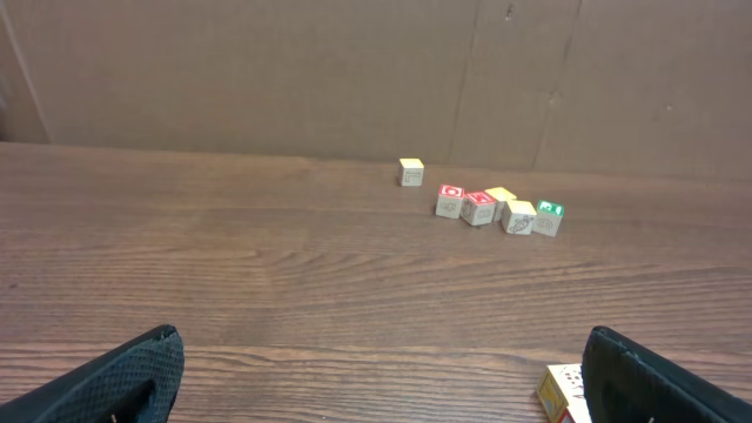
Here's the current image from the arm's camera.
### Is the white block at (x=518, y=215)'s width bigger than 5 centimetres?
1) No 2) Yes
1)

